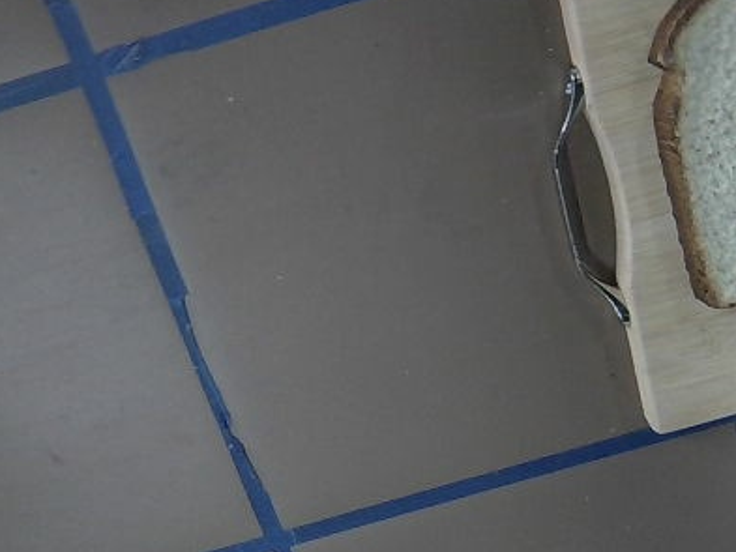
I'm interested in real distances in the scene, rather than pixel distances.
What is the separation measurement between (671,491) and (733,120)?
193 millimetres

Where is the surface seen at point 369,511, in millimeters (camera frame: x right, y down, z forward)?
(1, 117, 430)

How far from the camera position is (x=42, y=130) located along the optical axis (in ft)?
1.185

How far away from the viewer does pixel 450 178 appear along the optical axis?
37.1 centimetres

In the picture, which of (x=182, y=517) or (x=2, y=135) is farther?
(x=182, y=517)

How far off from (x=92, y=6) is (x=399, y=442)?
0.232 metres

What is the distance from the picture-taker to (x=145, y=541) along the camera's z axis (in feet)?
1.420

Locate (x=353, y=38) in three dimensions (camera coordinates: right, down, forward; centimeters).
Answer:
(-0.6, -9.5, 35.0)

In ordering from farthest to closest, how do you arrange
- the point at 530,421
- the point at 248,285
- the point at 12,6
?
1. the point at 530,421
2. the point at 248,285
3. the point at 12,6

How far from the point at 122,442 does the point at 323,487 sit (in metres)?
0.097

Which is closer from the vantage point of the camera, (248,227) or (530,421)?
(248,227)

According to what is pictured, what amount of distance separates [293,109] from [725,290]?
19.6 cm

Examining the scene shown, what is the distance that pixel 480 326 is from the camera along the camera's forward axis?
0.396 m

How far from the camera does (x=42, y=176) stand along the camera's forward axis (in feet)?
1.208

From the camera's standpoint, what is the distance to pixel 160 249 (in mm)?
380

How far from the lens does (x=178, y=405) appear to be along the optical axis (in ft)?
1.334

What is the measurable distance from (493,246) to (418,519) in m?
0.146

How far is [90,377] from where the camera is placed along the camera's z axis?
0.401m

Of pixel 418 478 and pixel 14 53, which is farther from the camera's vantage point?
pixel 418 478

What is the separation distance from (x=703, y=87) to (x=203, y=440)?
0.882ft

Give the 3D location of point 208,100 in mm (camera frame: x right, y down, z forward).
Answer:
(-64, -71, 358)

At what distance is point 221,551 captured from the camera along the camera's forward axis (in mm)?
436

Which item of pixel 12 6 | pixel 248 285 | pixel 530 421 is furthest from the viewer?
pixel 530 421
